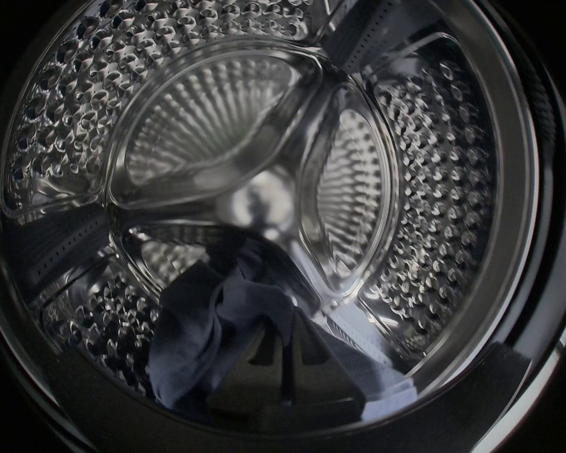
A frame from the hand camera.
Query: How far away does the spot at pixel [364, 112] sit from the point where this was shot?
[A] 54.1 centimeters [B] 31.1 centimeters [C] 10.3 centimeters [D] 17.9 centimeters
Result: D
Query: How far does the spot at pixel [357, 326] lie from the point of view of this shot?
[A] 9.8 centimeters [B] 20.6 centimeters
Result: B
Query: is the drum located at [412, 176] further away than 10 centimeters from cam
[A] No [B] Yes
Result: B
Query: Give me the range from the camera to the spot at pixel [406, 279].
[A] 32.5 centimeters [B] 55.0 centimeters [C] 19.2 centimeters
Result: C
